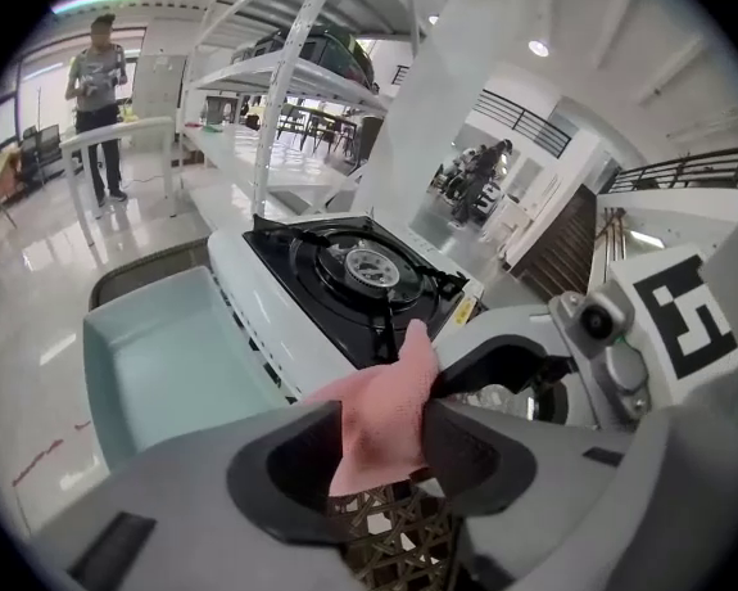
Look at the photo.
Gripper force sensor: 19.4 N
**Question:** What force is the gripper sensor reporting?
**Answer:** The gripper force sensor reports 19.4 N.

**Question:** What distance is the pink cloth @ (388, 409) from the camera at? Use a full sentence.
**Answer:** Along the camera's viewing axis, the pink cloth @ (388, 409) is 0.082 m out.

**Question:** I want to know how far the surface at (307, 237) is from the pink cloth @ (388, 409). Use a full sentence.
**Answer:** The surface at (307, 237) and the pink cloth @ (388, 409) sit about 0.181 m from each other.

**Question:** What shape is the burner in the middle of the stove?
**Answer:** The burner is round.

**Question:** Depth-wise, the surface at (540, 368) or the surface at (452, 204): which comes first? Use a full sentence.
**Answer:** Looking at the surface at (540, 368) and the surface at (452, 204), the camera sits closer to the surface at (540, 368).

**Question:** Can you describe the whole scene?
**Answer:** A wide-angle view shows a gripper holding a pink cloth near a portable stove, with a pale blue tray to its left. Behind them are white shelves, a shiny light floor and a staircase on the right. A person stands at the upper left, and more people seem to be gathered farther back.

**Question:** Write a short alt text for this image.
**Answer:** A gripper holds a piece of fabric beside a tabletop burner in a bright indoor workspace.

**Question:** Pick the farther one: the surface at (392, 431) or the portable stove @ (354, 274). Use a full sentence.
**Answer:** From the camera's viewpoint, the farther of the surface at (392, 431) and the portable stove @ (354, 274) is the portable stove @ (354, 274).

